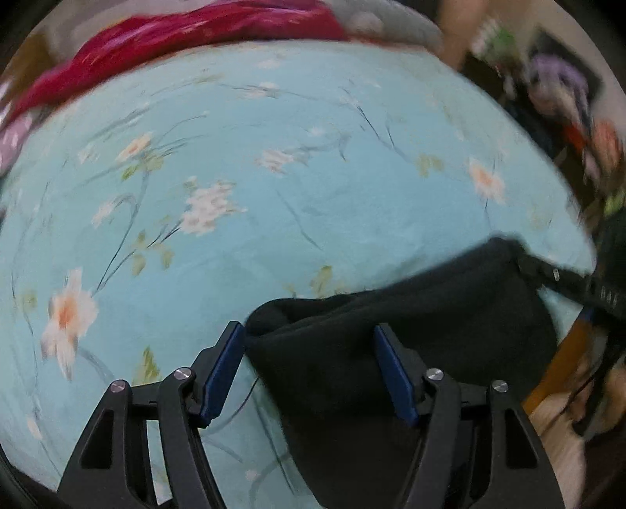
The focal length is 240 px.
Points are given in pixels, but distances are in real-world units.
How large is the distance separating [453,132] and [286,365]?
1.666 feet

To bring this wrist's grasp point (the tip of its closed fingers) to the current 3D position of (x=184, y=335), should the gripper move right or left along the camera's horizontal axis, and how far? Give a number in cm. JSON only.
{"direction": "left", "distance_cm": 10.2}

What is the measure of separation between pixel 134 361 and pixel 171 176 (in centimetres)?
21.6

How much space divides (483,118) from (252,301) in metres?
0.73

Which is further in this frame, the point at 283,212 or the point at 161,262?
the point at 283,212

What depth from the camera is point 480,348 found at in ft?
0.47

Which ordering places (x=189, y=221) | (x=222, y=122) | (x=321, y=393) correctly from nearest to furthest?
(x=321, y=393), (x=189, y=221), (x=222, y=122)

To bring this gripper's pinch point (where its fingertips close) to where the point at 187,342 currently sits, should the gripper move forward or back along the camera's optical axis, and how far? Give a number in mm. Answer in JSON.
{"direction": "forward", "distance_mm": 42}

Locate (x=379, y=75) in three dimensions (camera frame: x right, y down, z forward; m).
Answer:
(0.182, -0.480, 0.462)

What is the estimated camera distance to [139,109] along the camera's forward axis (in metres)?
0.32

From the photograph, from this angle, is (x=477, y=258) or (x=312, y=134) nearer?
(x=477, y=258)

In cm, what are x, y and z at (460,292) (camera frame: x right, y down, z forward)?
(11.1, 2.2, 15.1)

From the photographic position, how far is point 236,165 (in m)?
0.27

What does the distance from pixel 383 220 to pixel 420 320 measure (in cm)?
13.6

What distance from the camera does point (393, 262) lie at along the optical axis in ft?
0.74

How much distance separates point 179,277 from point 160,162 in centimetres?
18.3

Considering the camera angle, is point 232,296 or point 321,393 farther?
point 232,296

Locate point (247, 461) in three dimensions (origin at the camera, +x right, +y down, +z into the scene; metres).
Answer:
(-0.046, 0.152, 0.133)

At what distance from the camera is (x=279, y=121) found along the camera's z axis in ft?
1.03

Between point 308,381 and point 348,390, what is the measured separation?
0.02 meters

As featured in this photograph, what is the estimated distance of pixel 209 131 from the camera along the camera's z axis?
0.29m

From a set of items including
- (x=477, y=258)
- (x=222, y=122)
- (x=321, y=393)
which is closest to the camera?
(x=321, y=393)

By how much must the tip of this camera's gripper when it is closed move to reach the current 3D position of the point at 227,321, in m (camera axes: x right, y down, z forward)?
(-0.066, 0.013, 0.055)

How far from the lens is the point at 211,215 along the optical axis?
0.23 m

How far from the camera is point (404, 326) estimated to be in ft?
0.45

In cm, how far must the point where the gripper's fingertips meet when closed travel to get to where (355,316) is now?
2.8

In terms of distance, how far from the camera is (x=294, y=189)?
0.26 m
